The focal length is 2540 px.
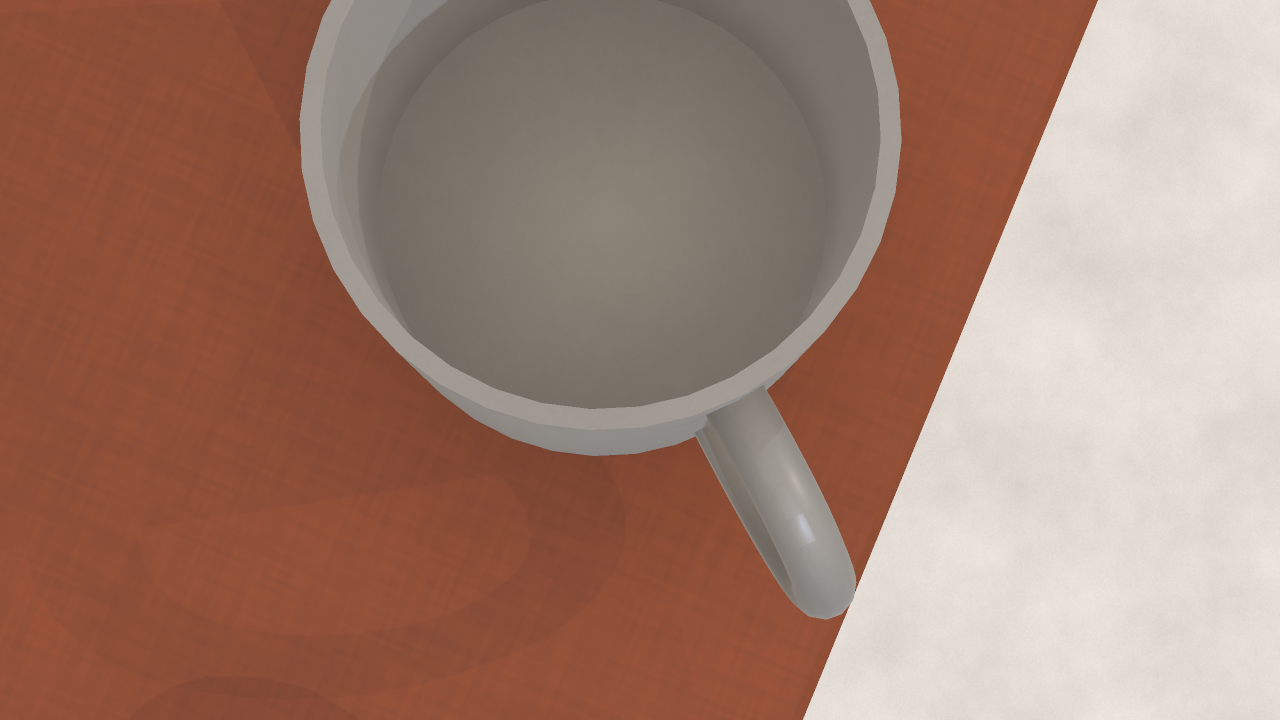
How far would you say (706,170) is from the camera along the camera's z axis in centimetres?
45.7

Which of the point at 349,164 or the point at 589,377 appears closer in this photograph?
the point at 349,164

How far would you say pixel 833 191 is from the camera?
17.36 inches

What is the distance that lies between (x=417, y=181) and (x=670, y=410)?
0.11 metres

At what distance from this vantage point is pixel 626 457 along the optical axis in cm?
45.7

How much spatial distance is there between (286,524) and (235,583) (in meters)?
0.01

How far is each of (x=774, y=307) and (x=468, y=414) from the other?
0.06 meters

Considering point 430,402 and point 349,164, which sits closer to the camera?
point 349,164

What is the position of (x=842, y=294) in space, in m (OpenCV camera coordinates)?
(0.029, -0.009, 0.364)

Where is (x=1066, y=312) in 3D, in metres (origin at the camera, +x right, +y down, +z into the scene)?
(0.199, -0.022, 1.185)

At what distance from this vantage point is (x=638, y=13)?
0.46 m

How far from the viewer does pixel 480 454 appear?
457mm

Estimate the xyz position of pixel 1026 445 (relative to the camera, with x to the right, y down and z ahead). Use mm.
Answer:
(180, 40, 1180)

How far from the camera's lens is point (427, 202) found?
456 millimetres

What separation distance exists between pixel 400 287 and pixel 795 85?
3.11 inches

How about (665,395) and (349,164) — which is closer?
(349,164)

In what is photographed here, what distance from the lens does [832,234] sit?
1.439ft

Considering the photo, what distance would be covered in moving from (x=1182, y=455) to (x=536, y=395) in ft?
2.55

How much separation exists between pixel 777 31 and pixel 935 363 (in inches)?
2.77

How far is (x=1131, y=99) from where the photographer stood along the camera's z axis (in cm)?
119.3

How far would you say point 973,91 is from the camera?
1.520 feet
